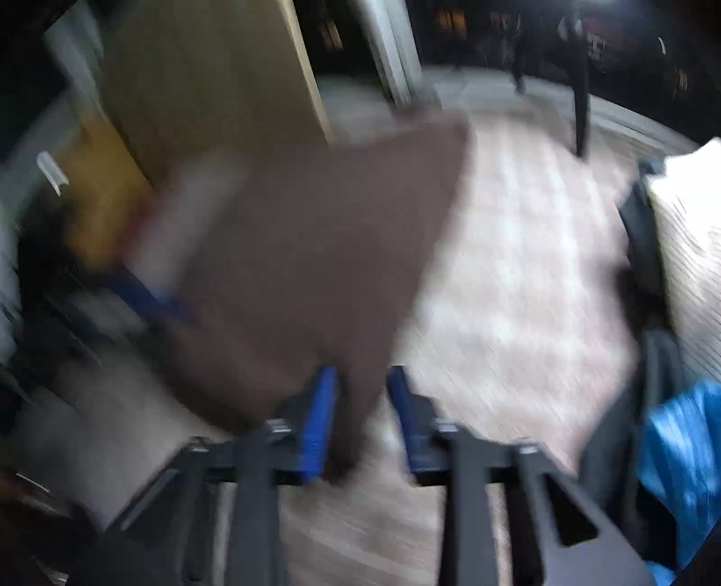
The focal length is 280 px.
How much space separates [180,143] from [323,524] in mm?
642

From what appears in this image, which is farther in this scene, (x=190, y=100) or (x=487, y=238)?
(x=190, y=100)

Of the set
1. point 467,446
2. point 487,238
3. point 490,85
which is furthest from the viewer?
point 490,85

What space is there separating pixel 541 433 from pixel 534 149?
0.903 ft

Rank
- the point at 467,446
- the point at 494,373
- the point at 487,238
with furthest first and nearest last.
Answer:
the point at 487,238 > the point at 494,373 > the point at 467,446

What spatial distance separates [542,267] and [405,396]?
14.6 cm

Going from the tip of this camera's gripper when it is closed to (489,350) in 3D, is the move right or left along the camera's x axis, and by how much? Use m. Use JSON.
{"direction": "right", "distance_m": 0.078}

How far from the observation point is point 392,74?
287 mm

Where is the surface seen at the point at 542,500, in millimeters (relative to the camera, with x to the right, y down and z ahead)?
(45, 50, 43)

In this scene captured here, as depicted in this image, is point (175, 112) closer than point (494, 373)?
No

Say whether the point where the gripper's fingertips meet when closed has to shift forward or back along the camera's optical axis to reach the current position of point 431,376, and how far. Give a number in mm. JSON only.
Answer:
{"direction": "forward", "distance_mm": 29}

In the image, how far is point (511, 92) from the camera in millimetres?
290

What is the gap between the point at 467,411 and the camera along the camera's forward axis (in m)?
0.142

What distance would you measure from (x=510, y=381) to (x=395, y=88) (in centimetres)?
38.6

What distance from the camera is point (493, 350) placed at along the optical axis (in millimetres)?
153

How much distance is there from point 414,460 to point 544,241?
0.187 metres

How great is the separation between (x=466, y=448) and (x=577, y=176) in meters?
0.279

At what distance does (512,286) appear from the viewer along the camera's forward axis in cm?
16.7

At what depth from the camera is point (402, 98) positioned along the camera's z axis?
31.4 centimetres

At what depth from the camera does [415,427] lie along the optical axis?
3.06 inches

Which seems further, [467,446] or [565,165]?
[565,165]

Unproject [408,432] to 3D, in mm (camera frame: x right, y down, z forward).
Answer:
(15, 41, 77)

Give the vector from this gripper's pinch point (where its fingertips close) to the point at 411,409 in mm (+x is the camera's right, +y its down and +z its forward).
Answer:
(16, 0, -43)

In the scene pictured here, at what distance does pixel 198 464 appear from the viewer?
0.057m

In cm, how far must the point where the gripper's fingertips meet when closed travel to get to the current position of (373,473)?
6.6

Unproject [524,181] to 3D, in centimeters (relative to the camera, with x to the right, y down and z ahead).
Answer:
(15.2, -10.8, 20.6)

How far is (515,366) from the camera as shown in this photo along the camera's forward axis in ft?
0.475
